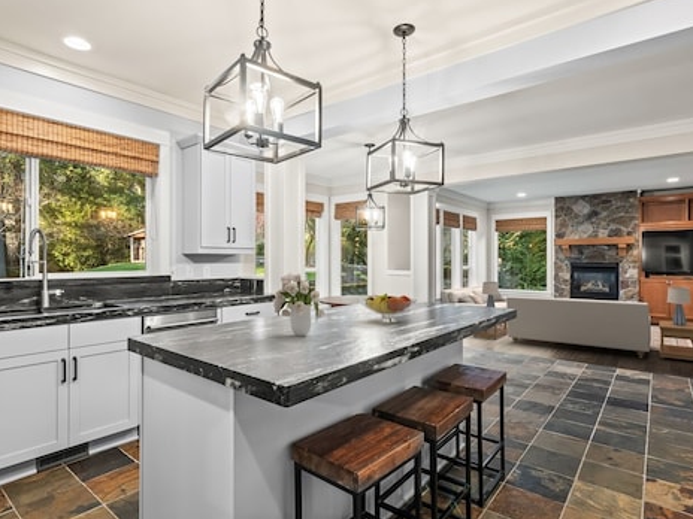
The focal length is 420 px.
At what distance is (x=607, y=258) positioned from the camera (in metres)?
8.64

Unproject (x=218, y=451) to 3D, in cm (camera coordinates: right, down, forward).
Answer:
(-42, 62, 136)

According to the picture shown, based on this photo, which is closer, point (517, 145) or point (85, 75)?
point (85, 75)

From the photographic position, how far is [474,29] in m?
2.61

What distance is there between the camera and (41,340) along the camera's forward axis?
91.5 inches

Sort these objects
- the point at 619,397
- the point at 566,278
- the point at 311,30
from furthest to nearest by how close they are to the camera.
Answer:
the point at 566,278, the point at 619,397, the point at 311,30

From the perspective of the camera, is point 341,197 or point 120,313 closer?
point 120,313

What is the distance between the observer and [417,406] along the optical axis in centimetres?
190

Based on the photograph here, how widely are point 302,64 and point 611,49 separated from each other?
193cm

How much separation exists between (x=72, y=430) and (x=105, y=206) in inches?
70.8

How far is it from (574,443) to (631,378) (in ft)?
7.10

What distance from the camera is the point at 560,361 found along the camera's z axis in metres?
5.18

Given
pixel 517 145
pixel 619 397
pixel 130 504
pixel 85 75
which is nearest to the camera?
pixel 130 504

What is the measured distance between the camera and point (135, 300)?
3342mm

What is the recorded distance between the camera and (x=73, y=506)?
6.78 ft

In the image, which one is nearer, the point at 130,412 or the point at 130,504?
the point at 130,504

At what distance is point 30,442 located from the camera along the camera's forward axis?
90.4 inches

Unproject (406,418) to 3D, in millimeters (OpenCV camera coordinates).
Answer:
(249, 666, 1782)

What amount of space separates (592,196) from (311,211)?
5.90 m

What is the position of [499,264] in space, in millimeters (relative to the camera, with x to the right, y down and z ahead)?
(3631, 120, 10178)

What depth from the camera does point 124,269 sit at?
3511 millimetres

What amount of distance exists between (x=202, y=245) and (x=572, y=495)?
10.3ft

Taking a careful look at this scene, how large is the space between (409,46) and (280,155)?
4.61 feet
